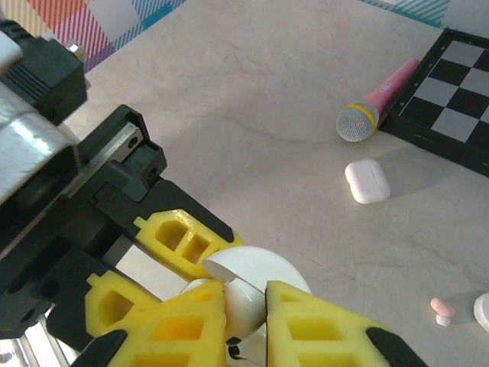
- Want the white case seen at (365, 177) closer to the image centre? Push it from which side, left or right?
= right
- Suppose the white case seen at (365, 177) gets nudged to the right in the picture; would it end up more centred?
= no
